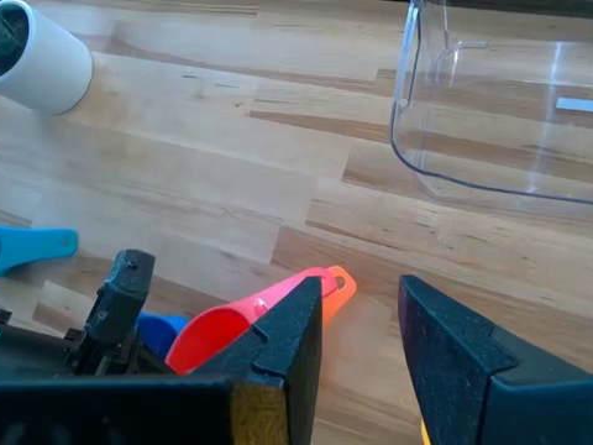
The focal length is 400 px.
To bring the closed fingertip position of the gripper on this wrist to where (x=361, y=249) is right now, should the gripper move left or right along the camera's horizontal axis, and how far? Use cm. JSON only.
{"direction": "right", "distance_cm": 3.9}

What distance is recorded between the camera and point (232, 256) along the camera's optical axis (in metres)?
0.389

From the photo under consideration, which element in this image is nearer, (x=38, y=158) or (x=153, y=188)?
(x=153, y=188)

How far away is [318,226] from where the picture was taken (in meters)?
0.366

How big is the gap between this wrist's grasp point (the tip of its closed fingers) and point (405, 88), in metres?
0.200

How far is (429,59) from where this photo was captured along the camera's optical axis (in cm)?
35.7

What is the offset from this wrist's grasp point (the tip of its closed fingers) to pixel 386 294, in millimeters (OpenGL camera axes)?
(58, -42, -227)

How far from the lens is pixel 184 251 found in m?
0.407

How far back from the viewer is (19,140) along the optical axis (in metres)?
0.512

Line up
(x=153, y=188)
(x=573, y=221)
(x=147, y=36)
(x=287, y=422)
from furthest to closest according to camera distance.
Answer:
(x=147, y=36) > (x=153, y=188) > (x=573, y=221) > (x=287, y=422)

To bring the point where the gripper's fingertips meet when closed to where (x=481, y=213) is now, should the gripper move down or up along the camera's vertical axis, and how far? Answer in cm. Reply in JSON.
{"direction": "up", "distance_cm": 2.7}

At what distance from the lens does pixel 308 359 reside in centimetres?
7.3

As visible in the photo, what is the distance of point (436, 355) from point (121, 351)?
7.98 inches

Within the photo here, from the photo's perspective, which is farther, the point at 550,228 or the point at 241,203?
the point at 241,203

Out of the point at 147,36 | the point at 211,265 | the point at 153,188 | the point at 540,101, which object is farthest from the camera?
the point at 147,36

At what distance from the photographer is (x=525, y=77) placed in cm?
32.7

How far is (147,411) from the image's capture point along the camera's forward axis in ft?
0.117

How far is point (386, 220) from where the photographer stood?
1.136ft

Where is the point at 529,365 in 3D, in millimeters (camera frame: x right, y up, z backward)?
(36, -22, -58)

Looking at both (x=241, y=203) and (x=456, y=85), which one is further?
(x=241, y=203)

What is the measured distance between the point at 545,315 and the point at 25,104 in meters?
0.570

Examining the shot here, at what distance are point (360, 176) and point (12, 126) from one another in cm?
44.5

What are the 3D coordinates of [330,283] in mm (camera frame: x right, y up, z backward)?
(28, -49, -321)

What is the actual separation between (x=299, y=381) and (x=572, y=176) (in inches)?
12.96

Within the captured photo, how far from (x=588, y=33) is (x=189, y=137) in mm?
380

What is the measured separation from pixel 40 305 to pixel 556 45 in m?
0.571

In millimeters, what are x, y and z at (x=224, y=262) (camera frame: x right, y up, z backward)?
(-69, -39, -391)
